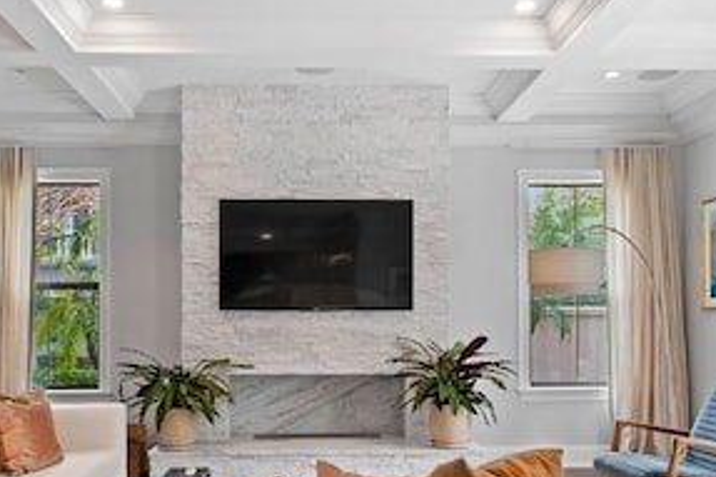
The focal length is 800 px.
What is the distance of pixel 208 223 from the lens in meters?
5.41

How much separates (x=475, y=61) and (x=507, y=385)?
2.62 m

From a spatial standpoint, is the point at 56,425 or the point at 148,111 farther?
the point at 148,111

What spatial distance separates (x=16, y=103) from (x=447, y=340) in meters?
3.49

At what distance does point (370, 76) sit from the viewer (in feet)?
17.4

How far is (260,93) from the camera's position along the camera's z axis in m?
5.45

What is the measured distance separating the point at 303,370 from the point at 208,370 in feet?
2.09

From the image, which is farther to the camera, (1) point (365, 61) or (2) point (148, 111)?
(2) point (148, 111)

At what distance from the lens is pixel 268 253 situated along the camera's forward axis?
5.40 meters

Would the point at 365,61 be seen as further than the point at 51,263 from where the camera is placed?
No

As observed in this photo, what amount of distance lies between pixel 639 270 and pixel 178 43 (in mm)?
3688

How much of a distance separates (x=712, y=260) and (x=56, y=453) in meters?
4.43

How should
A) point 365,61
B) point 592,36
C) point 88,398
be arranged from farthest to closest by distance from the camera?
point 88,398 → point 365,61 → point 592,36

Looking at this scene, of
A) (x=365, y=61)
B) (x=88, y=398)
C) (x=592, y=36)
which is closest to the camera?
(x=592, y=36)

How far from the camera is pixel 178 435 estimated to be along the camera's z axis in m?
5.10

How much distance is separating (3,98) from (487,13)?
3.42 meters

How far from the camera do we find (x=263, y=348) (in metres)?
5.37

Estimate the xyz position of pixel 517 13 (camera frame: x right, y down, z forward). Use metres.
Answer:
(0.82, -1.14, 4.30)

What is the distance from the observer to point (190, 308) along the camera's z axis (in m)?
5.36

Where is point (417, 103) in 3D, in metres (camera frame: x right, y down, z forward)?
(0.40, -0.89, 5.53)

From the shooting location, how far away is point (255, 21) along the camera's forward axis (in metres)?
4.33

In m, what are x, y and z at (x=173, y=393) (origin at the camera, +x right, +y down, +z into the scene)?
(-1.20, 1.01, 5.07)

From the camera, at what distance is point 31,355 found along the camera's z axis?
19.1ft
